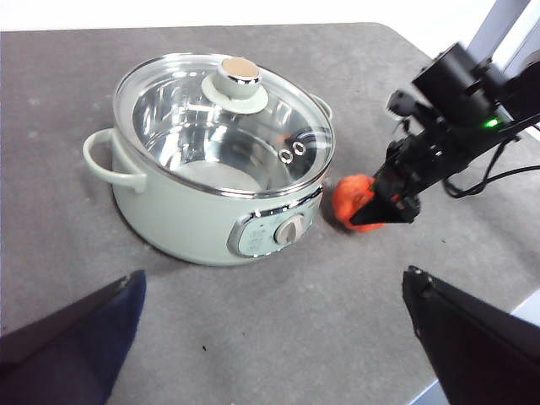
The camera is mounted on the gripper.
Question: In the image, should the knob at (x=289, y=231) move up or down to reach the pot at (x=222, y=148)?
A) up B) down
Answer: A

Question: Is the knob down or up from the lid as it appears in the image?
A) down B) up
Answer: A

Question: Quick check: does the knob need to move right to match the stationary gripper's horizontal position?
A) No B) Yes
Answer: A

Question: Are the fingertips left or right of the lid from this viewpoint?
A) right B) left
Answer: A

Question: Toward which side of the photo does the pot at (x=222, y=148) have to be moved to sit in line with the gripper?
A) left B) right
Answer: B

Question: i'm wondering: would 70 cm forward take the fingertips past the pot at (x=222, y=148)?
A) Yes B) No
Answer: A

